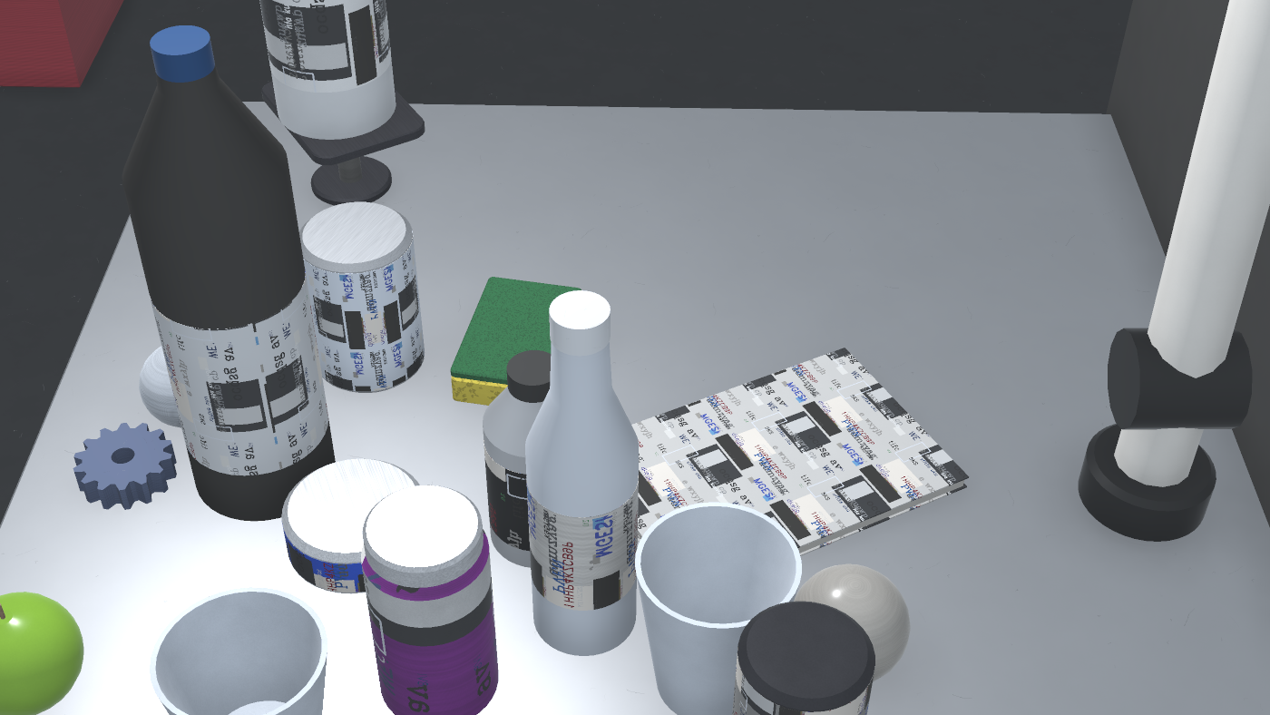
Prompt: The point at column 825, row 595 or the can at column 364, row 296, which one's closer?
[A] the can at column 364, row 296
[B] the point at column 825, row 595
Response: [B]

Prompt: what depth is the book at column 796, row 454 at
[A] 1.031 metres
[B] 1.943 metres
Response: [A]

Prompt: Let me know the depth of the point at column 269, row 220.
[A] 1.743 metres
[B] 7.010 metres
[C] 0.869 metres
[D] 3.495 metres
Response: [C]

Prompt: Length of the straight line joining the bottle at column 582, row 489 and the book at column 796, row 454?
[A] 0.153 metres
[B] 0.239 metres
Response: [B]

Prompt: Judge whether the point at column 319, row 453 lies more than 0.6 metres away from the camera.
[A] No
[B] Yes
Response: [B]

